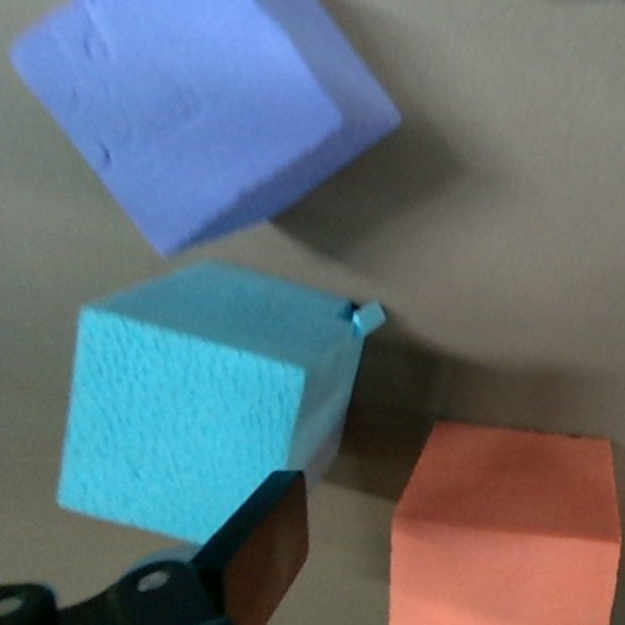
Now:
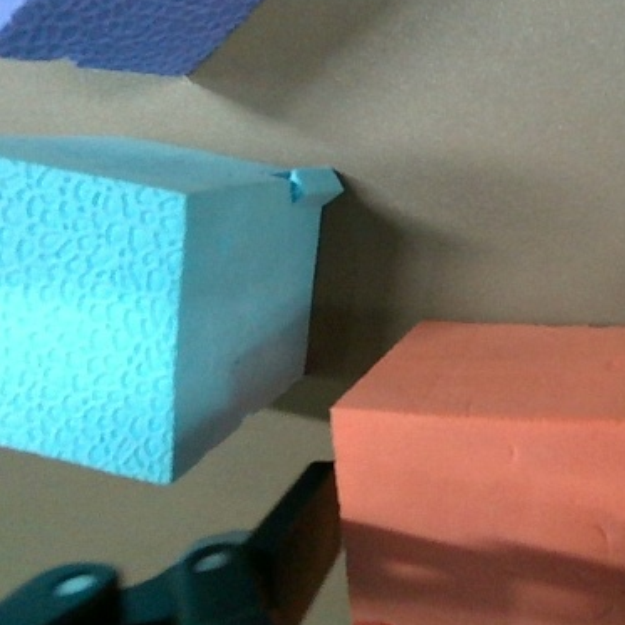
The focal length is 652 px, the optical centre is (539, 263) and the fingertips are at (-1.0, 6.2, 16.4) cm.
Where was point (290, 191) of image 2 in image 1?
[353, 332]
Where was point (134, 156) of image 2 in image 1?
[238, 302]
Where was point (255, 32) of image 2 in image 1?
[325, 192]
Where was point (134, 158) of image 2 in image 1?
[240, 306]
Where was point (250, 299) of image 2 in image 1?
[321, 413]
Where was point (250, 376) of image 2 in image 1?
[313, 468]
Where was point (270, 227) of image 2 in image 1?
[339, 362]
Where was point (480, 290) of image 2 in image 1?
[485, 397]
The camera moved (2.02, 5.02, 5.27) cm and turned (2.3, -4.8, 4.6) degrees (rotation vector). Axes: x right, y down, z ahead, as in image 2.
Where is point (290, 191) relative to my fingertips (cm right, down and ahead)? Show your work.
Same point in image 1: (353, 332)
Lens distortion: small
With the camera's turn undone = (353, 332) rotated by (-2.3, 4.8, -4.6) degrees = (417, 369)
Parallax in y = 369 − 191 = 178 px
Pixels from centre = 369 − 263 = 106 px
Depth = (focal length × move down − pixels from centre × move ahead) ÷ parallax = (652 × 5.02 − 106 × 5.27) ÷ 178 = (3273.04 − 558.62) ÷ 178 = 2714.42 ÷ 178 = 15.2 cm
Right of the camera = (x − centre x) × depth ÷ focal length = (290 − 539) × 15.2 ÷ 652 = -5.8 cm
Down from the camera = (y − centre y) × depth ÷ focal length = (191 − 263) × 15.2 ÷ 652 = -1.7 cm
Offset = (right, down, depth) − fingertips = (-5.8, -1.7, 15.2) − (-1.0, 6.2, 16.4) = (-4.8, -7.9, -1.2) cm
Between the fingers? no
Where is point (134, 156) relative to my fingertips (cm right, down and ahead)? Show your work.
Same point in image 1: (238, 302)
Lens distortion: small
With the camera's turn undone = (238, 302) rotated by (-2.3, 4.8, -4.6) degrees = (306, 348)
Parallax in y = 348 − 156 = 192 px
Pixels from centre = 348 − 263 = 85 px
Depth = (focal length × move down − pixels from centre × move ahead) ÷ parallax = (652 × 5.02 − 85 × 5.27) ÷ 192 = (3273.04 − 447.95) ÷ 192 = 2825.09 ÷ 192 = 14.7 cm
Right of the camera = (x − centre x) × depth ÷ focal length = (134 − 539) × 14.7 ÷ 652 = -9.1 cm
Down from the camera = (y − centre y) × depth ÷ focal length = (156 − 263) × 14.7 ÷ 652 = -2.4 cm
Offset = (right, down, depth) − fingertips = (-9.1, -2.4, 14.7) − (-1.0, 6.2, 16.4) = (-8.1, -8.6, -1.7) cm
Between the fingers? no
